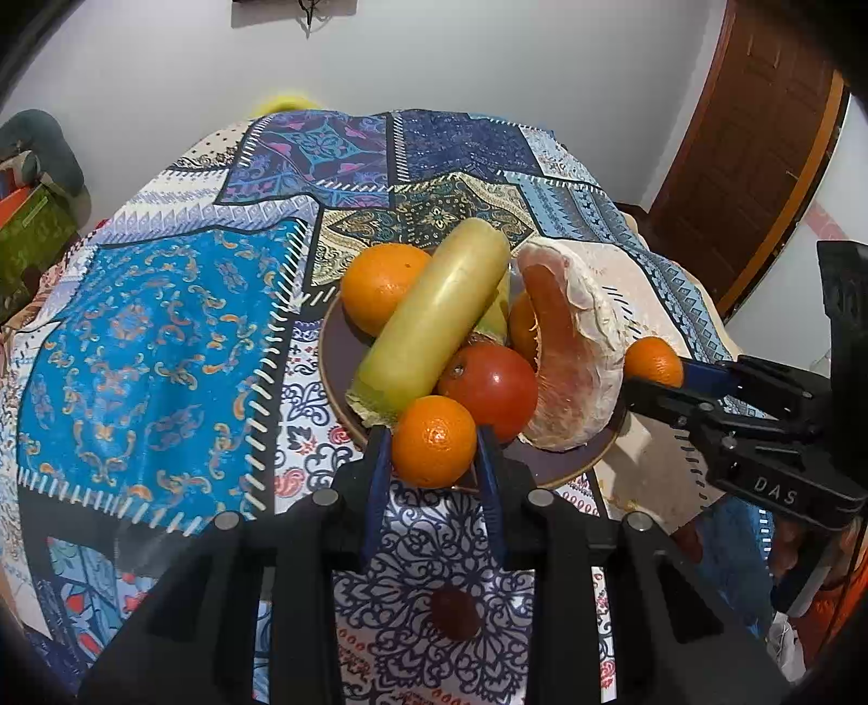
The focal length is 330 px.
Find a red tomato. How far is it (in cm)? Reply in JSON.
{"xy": [486, 378], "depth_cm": 14.4}
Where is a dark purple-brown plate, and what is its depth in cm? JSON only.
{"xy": [345, 344], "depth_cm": 19.2}
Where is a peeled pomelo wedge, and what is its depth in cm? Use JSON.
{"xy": [580, 356], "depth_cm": 14.3}
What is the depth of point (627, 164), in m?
1.503
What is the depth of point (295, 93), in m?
0.815
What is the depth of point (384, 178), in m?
0.361
